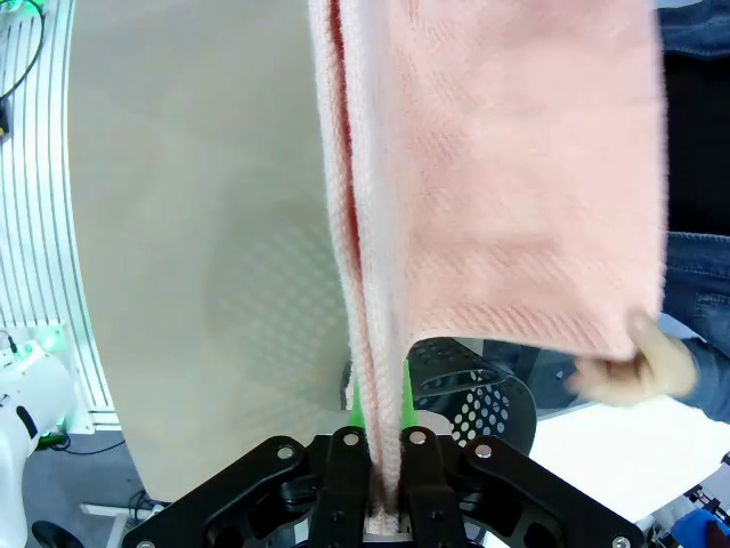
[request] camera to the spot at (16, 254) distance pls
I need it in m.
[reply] About 0.569 metres
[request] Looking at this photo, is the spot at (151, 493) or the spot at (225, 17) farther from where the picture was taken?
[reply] The spot at (151, 493)
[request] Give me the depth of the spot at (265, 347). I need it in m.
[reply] About 0.567 metres
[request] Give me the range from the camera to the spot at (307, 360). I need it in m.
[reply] About 0.584 metres
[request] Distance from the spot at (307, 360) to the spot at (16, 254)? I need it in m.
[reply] About 0.590 metres
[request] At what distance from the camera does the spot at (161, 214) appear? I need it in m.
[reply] About 0.491 metres
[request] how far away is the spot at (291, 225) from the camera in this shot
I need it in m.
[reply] About 0.530 metres
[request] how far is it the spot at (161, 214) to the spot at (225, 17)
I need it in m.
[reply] About 0.273 metres
